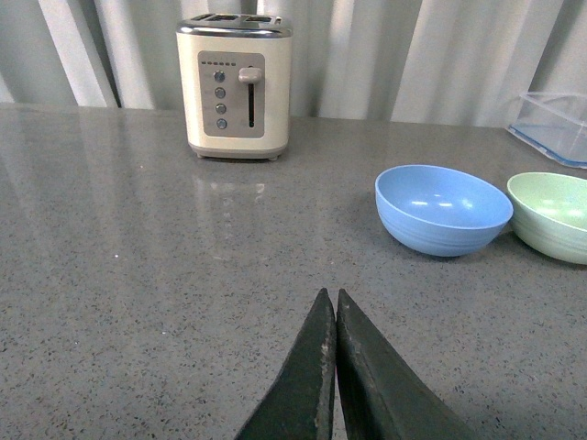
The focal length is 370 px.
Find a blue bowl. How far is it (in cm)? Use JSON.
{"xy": [441, 211], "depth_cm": 41.7}
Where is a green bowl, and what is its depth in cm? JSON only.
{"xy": [548, 201], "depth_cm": 42.6}
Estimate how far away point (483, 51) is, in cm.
70.6
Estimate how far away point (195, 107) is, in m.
0.50
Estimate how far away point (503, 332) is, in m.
0.29
